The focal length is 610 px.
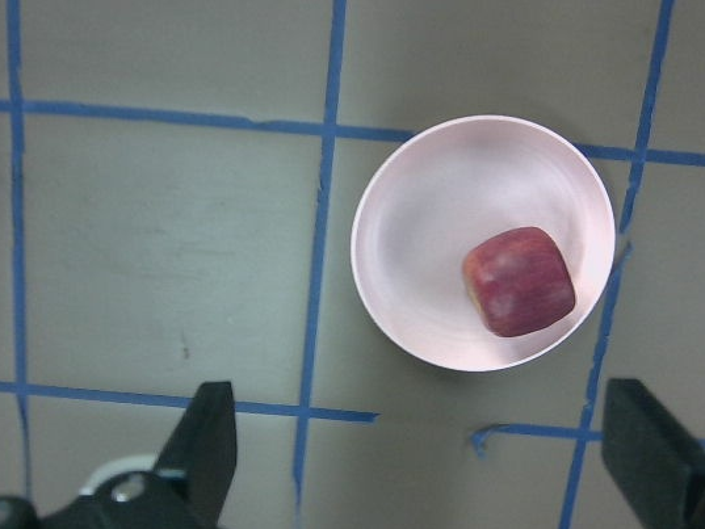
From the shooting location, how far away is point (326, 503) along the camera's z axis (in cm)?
46.3

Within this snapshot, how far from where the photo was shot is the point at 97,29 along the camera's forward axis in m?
0.388

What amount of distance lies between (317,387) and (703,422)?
0.917 feet

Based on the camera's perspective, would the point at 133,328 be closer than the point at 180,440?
No

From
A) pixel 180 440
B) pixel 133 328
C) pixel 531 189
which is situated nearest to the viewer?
pixel 180 440

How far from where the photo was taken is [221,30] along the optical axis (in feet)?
1.262

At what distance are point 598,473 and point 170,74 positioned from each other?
411 mm

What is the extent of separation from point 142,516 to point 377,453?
14.80 inches

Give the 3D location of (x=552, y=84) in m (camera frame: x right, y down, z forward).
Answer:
(0.126, -0.114, 0.382)

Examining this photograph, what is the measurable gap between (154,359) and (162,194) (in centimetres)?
11.8

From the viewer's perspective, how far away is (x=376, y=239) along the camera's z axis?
16.29 inches

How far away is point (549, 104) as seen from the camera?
0.386 m

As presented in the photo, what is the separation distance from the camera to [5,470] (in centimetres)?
46.6

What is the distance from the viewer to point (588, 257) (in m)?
0.415

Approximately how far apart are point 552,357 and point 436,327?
0.085 metres

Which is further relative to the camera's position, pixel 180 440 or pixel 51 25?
pixel 51 25

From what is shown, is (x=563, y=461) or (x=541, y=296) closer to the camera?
(x=541, y=296)

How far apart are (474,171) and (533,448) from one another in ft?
0.682

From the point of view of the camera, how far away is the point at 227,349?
0.437 metres

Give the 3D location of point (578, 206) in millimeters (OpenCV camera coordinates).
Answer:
(152, -39, 407)

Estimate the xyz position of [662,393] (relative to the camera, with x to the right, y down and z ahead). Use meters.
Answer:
(0.221, 0.092, 0.433)

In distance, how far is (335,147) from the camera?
1.315ft

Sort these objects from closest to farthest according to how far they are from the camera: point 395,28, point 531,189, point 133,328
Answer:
point 395,28 < point 531,189 < point 133,328
